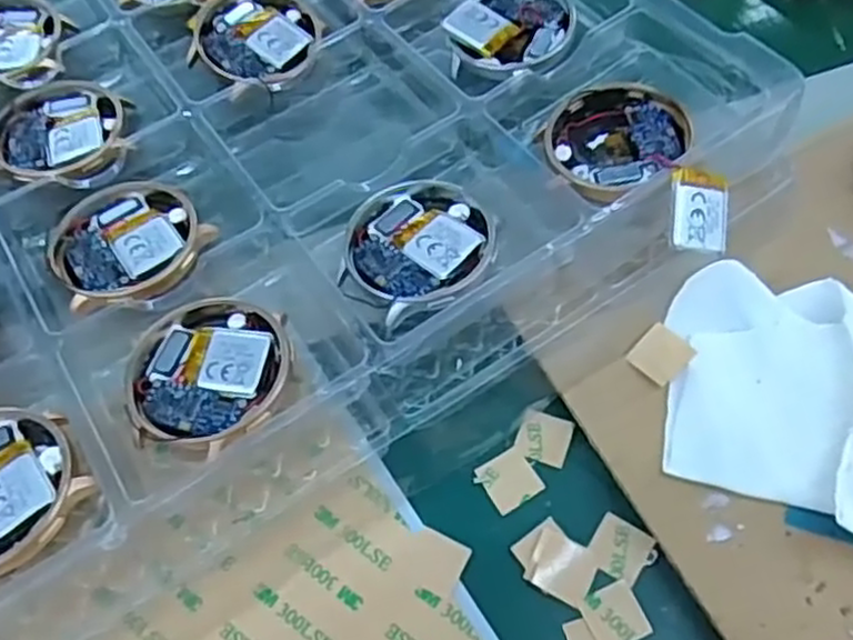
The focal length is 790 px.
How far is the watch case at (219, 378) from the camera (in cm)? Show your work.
Edge pixels: (124, 378), (287, 378)
Actual span: about 4.5 cm
Span in the image = 287 - 124 = 163 px
Depth = focal length * actual span / span in the image = 790 * 4.5 / 163 = 21.8 cm
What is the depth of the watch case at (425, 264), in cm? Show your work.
Edge pixels: (490, 216), (385, 327)
Actual span: about 4.5 cm
Span in the image = sqrt((490 - 385)^2 + (327 - 216)^2) = 153 px
Depth = focal length * actual span / span in the image = 790 * 4.5 / 153 = 23.2 cm
